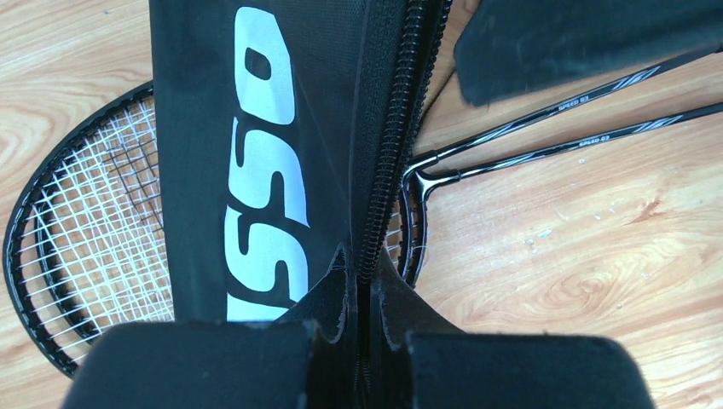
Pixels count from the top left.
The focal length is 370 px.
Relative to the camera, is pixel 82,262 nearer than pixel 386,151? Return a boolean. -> False
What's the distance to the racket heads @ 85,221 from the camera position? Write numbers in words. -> Twenty-three centimetres
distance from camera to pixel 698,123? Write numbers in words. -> Twenty-four centimetres
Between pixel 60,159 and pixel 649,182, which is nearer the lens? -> Pixel 60,159
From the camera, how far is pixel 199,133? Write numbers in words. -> Twenty-two centimetres
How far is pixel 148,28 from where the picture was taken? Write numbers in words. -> Twenty-two centimetres
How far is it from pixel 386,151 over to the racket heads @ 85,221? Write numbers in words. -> Twenty-three centimetres
